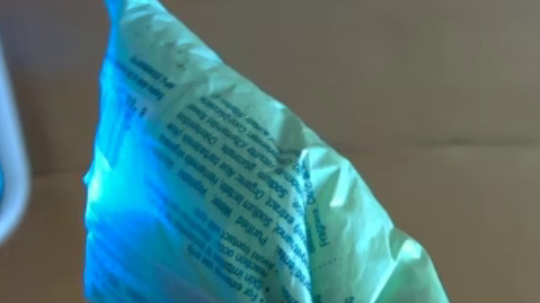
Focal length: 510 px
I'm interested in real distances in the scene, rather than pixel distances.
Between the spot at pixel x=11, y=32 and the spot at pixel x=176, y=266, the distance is 18 centimeters.
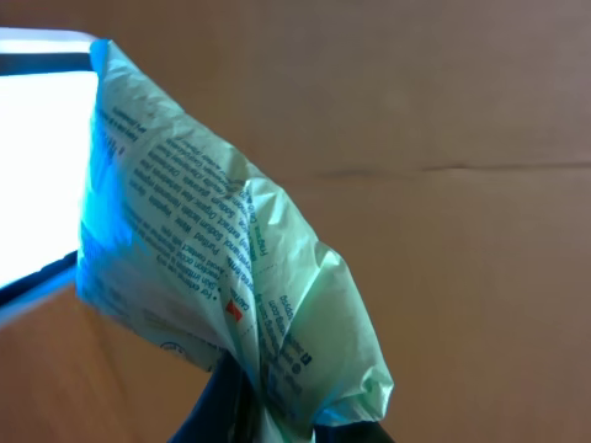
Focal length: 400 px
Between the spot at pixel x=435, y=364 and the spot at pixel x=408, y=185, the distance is 16 centimeters.
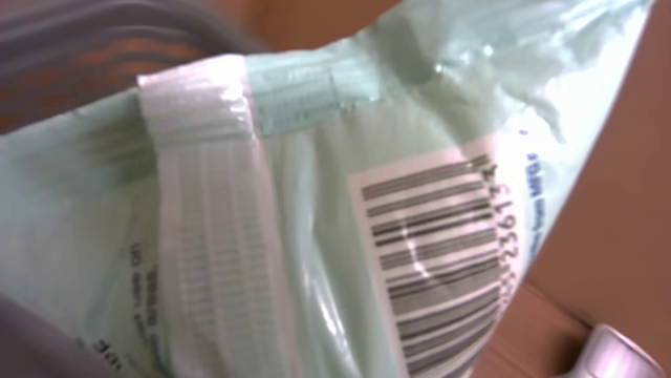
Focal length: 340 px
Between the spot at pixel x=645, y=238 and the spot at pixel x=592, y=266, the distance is 10 centimeters.
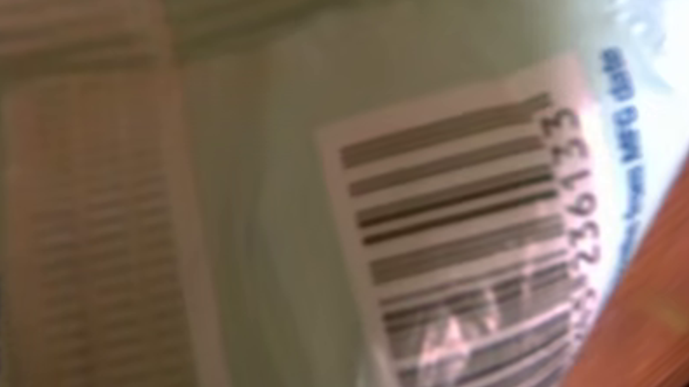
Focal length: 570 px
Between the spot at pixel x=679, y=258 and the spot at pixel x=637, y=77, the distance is 32 centimeters.
